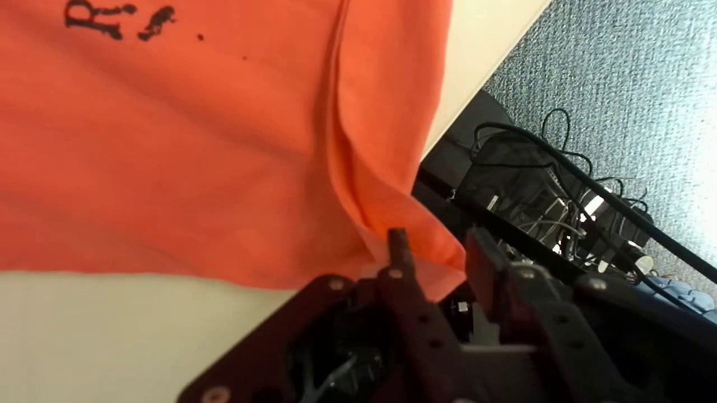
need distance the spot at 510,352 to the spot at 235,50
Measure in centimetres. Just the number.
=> 15.9
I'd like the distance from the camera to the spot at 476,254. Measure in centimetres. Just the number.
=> 15.7
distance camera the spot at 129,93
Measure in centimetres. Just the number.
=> 17.7
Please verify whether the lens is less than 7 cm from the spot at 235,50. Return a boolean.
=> false
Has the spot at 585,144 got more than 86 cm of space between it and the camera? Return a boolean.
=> true
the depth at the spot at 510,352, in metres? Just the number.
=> 0.096
